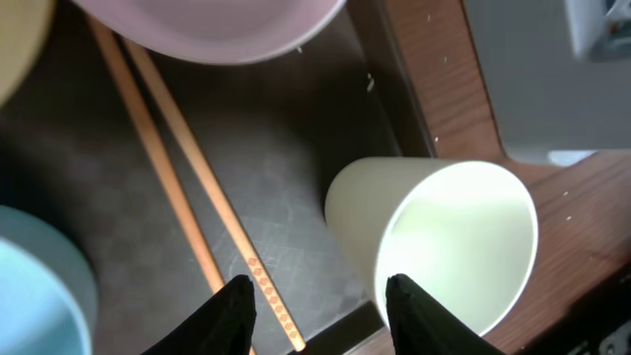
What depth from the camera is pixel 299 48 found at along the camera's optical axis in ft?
0.554

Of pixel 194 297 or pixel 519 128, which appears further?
pixel 519 128

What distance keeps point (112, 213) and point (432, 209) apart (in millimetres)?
165

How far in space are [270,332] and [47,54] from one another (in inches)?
7.23

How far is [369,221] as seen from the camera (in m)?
0.127

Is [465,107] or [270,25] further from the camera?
[465,107]

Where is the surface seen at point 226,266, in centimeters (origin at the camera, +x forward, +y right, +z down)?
(18.0, -5.2, 5.0)

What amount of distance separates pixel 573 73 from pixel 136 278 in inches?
9.79

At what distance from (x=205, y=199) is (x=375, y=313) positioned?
0.135 meters

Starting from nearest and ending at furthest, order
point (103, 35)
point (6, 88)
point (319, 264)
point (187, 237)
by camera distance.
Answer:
point (6, 88), point (103, 35), point (187, 237), point (319, 264)

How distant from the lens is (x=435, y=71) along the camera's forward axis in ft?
0.650

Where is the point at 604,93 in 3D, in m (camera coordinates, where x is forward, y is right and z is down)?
(0.152, 0.138, -0.041)

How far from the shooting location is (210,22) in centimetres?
15.1

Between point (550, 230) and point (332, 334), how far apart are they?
7.69 inches

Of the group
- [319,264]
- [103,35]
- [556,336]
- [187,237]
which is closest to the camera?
[103,35]

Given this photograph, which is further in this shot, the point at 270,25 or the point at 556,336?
the point at 556,336

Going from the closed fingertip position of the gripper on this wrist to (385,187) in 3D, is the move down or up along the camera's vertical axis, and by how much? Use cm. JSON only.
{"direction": "up", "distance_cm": 3.0}

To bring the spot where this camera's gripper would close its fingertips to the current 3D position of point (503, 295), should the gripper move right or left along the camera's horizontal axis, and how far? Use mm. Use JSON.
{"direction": "right", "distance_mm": 83}

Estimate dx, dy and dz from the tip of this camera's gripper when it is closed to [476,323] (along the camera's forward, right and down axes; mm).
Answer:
(43, 70, 30)

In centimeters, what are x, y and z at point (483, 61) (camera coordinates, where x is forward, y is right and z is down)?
(20.2, 10.5, -7.4)

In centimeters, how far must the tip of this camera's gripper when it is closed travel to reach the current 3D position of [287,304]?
11.2

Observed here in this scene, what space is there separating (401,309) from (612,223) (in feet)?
1.029

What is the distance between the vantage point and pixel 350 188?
159 mm

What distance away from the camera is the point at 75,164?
14.9 cm

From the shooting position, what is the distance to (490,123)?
0.718 feet

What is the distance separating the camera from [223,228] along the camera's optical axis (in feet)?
0.577

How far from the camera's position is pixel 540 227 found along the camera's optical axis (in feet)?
0.832
